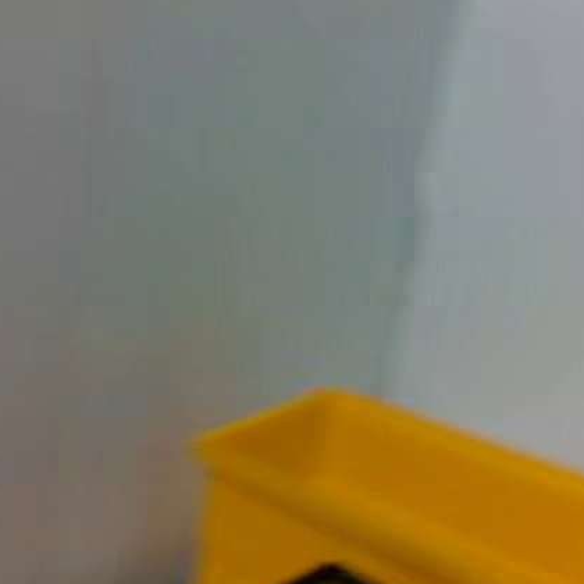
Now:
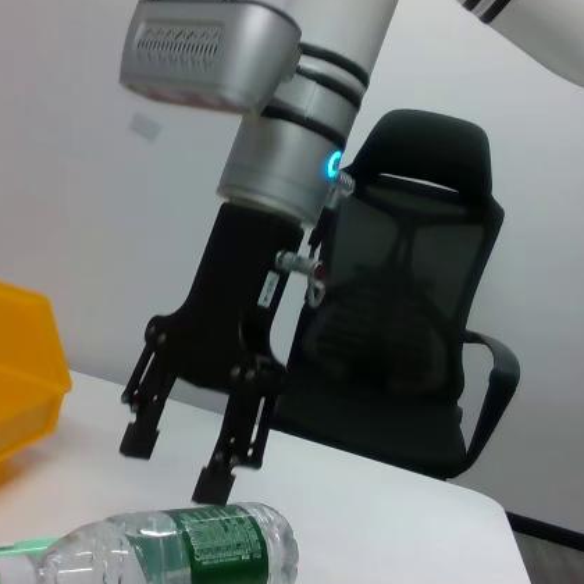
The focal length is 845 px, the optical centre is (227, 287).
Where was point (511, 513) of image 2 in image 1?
out of view
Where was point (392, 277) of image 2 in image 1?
out of view
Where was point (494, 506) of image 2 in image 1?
out of view
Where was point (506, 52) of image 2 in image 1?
out of view
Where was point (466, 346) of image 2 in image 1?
out of view
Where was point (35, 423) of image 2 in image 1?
out of view
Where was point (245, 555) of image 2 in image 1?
out of view
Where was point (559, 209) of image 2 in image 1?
out of view
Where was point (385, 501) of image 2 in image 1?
out of view
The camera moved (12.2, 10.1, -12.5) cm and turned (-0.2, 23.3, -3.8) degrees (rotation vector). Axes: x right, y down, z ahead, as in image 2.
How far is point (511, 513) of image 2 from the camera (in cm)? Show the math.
Same point in image 1: out of view, so can't triangulate
Estimated depth ~ 278.7 cm
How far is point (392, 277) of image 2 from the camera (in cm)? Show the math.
Same point in image 1: out of view, so can't triangulate
Estimated depth ~ 231.4 cm
